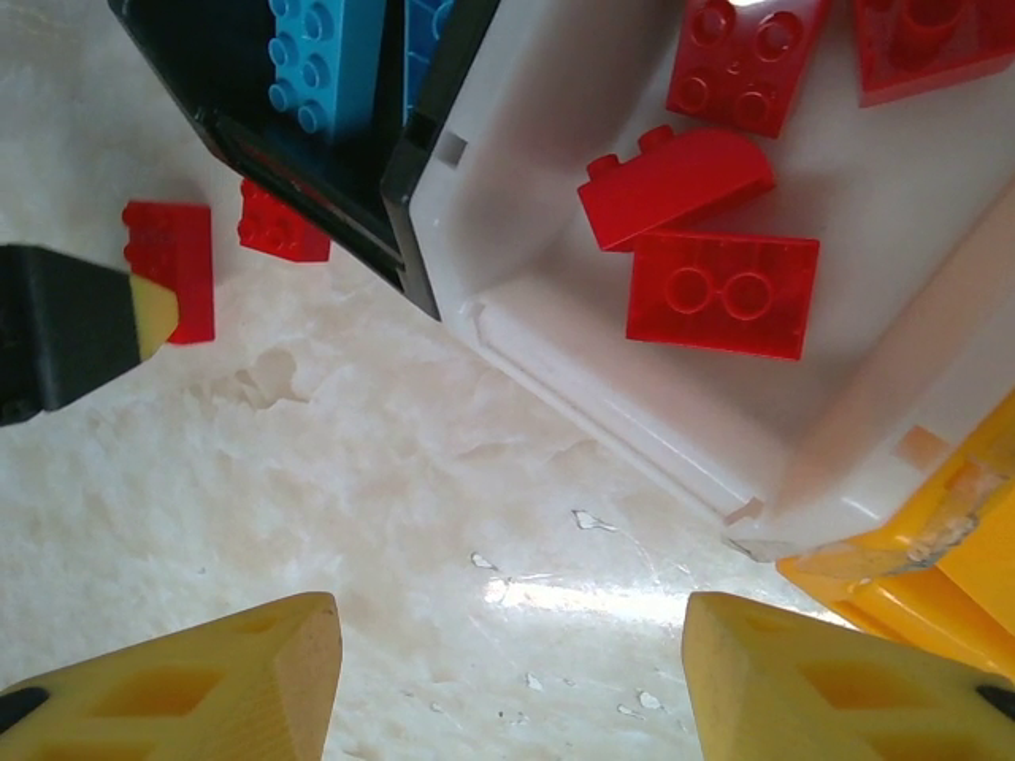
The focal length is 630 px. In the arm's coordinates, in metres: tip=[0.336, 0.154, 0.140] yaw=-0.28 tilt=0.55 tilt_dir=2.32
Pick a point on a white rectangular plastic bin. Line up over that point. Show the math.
White rectangular plastic bin: at (890, 183)
Going straight down, the gripper lands at: (660, 464)
Gap right in the image ≈ 0.050 m
Gap up in the image ≈ 0.076 m
Image right, in the arm's axes = (cos(yaw), sin(yaw)) = (cos(-0.28), sin(-0.28)) = (0.961, -0.276)
Image up, in the arm's axes = (-sin(yaw), cos(yaw)) = (0.276, 0.961)
Move = gap right * image right + gap up * image up = 0.050 * (0.961, -0.276) + 0.076 * (0.276, 0.961) = (0.069, 0.059) m
New position = tip + move = (0.336, 0.154) + (0.069, 0.059) = (0.405, 0.213) m
Distance to move = sqrt(0.069^2 + 0.059^2) = 0.091 m
Already lined up (within 0.02 m)? 0.091 >= 0.02, so no
